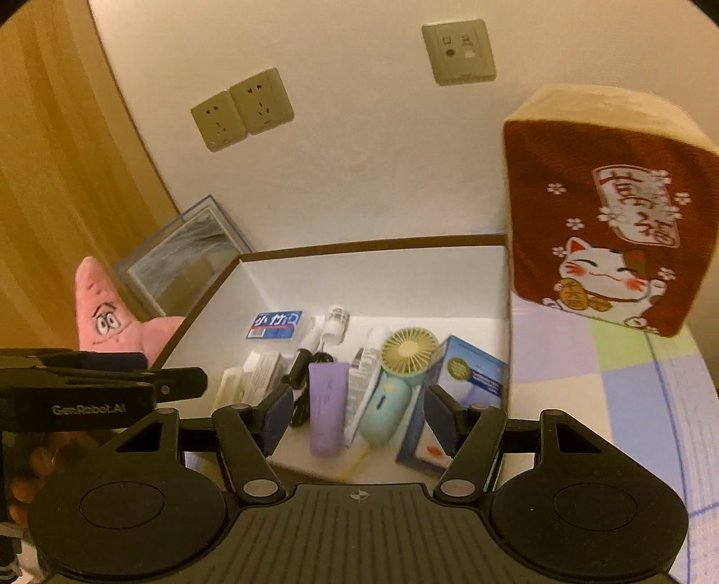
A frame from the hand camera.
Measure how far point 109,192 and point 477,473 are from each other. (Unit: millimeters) About 613 millimeters
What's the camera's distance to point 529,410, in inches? About 11.1 inches
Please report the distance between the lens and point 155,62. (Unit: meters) About 0.369 meters
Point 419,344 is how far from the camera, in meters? About 0.339 meters
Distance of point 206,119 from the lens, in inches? About 17.4 inches
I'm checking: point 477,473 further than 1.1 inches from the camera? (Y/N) Y
